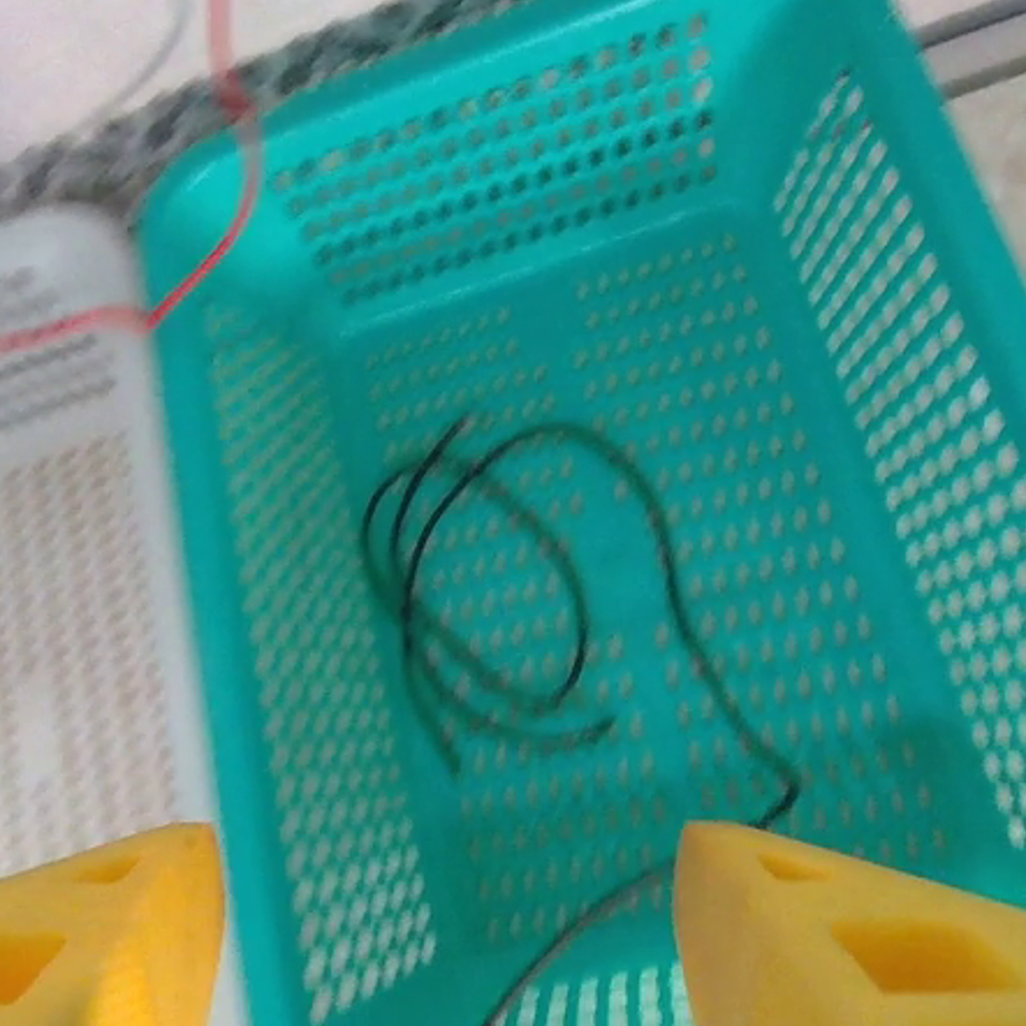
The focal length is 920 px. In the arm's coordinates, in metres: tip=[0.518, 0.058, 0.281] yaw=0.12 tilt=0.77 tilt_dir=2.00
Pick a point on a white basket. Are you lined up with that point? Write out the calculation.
White basket: pixel (28, 700)
Going straight down, the gripper lands at: (642, 802)
Gap right in the picture ~ -0.271 m
Gap up in the picture ~ 0.044 m
Picture right, in the arm's axes = (cos(yaw), sin(yaw)) = (cos(0.12), sin(0.12)) = (0.993, 0.120)
Picture up, in the arm's axes = (-sin(yaw), cos(yaw)) = (-0.120, 0.993)
Move = gap right * picture right + gap up * picture up = -0.271 * (0.993, 0.120) + 0.044 * (-0.120, 0.993) = (-0.274, 0.011) m
New position = tip + move = (0.518, 0.058) + (-0.274, 0.011) = (0.244, 0.069) m
Length of the move = sqrt((-0.274)**2 + 0.011**2) = 0.274 m
Lined up (within 0.02 m)? 0.274 >= 0.02, so no
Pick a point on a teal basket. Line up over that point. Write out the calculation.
Teal basket: pixel (665, 211)
Going straight down, the gripper lands at: (642, 802)
Gap right in the picture ~ 0.026 m
Gap up in the picture ~ 0.239 m
Picture right, in the arm's axes = (cos(yaw), sin(yaw)) = (cos(0.12), sin(0.12)) = (0.993, 0.120)
Picture up, in the arm's axes = (-sin(yaw), cos(yaw)) = (-0.120, 0.993)
Move = gap right * picture right + gap up * picture up = 0.026 * (0.993, 0.120) + 0.239 * (-0.120, 0.993) = (-0.003, 0.240) m
New position = tip + move = (0.518, 0.058) + (-0.003, 0.240) = (0.515, 0.298) m
Length of the move = sqrt((-0.003)**2 + 0.240**2) = 0.240 m
Lined up already (within 0.02 m)? 0.240 >= 0.02, so no
